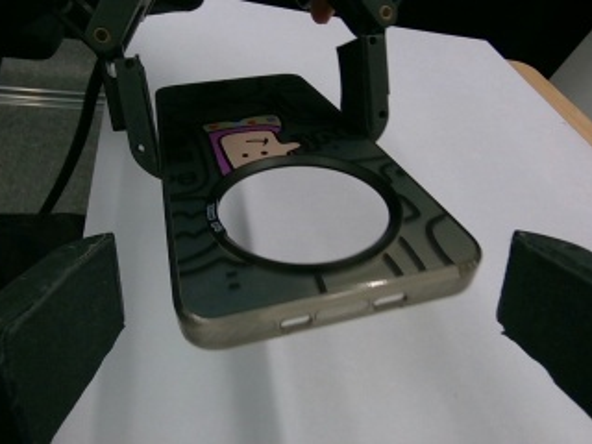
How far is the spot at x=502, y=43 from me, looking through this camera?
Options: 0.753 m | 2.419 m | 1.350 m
1.350 m
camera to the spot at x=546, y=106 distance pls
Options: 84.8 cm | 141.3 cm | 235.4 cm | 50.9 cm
50.9 cm
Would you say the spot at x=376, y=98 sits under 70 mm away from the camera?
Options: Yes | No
No
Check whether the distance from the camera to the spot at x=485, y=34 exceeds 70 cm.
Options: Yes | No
Yes
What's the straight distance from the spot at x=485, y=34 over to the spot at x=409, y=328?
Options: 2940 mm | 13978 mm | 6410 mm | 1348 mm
1348 mm
